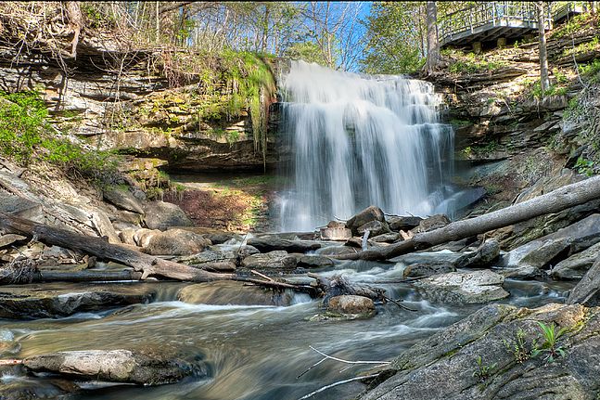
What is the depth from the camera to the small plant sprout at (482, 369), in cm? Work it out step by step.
Opposite edges: (486, 362), (477, 383)
Actual size across the line of sight ≈ 9.5 cm
Apparent size = √((486 − 477)² + (383 − 362)²) = 23 px
Focal length ≈ 410 px
Depth = focal length × actual size ÷ apparent size = 410 × 9.5 ÷ 23 = 169.3 cm
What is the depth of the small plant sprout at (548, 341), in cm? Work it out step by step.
Opposite edges: (548, 323), (548, 362)
Actual size across the line of sight ≈ 16.5 cm
Apparent size = 362 − 323 = 39 px
Depth = focal length × actual size ÷ apparent size = 410 × 16.5 ÷ 39 = 173.5 cm
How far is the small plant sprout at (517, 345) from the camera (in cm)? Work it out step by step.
Opposite edges: (512, 334), (528, 359)
Actual size across the line of sight ≈ 13.0 cm
Apparent size = √((528 − 512)² + (359 − 334)²) = 30 px
Depth = focal length × actual size ÷ apparent size = 410 × 13.0 ÷ 30 = 177.7 cm
